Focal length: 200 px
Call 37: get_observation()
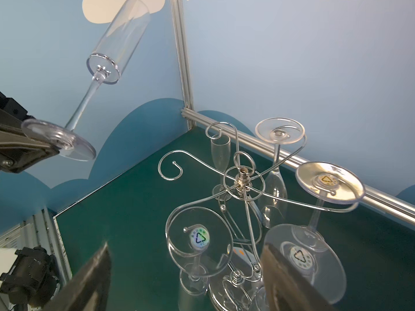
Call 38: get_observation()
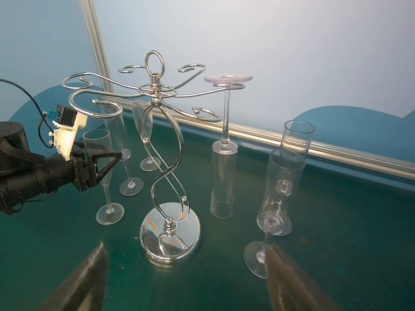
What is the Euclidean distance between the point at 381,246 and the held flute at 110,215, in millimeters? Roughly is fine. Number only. 608
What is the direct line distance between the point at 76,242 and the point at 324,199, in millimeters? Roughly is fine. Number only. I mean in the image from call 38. 624
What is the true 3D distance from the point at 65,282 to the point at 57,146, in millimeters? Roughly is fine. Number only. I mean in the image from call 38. 349
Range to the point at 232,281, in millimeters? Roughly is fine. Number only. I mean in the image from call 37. 478
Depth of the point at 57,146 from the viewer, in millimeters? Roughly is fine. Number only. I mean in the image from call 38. 327
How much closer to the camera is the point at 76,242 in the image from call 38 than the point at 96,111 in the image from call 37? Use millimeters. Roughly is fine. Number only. 251
